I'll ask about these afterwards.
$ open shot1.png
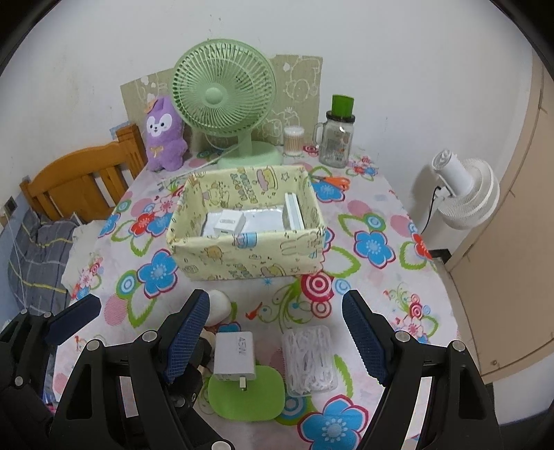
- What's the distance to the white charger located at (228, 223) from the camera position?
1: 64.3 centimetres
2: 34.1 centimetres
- 2
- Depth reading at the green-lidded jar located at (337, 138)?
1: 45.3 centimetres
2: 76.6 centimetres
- 1
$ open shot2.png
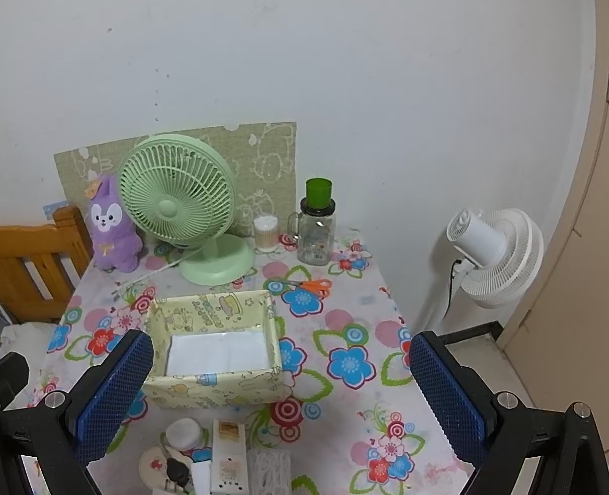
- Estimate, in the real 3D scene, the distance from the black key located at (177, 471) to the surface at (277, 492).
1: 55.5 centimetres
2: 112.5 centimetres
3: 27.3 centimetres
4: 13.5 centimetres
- 4
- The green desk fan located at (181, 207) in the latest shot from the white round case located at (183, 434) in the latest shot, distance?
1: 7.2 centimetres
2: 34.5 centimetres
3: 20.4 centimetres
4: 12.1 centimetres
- 2
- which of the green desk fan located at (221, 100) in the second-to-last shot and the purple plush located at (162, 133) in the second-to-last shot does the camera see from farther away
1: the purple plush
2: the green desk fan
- 1
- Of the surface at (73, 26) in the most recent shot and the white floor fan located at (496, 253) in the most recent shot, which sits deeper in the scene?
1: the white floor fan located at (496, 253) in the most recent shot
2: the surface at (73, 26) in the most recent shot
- 1
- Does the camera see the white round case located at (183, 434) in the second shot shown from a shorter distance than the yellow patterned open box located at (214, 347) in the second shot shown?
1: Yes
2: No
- 1
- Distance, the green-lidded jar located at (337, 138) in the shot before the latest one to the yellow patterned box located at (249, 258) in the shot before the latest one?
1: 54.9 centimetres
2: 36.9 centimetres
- 2
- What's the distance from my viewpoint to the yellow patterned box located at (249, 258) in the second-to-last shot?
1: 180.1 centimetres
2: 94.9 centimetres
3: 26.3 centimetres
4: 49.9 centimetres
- 3
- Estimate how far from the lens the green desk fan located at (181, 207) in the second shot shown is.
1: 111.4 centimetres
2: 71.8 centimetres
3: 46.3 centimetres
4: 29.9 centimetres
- 3
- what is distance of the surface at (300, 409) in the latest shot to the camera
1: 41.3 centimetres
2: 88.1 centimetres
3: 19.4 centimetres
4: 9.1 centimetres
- 1
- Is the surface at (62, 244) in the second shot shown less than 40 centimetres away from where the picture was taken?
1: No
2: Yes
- 1
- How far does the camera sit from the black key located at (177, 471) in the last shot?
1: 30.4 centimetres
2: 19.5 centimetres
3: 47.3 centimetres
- 1
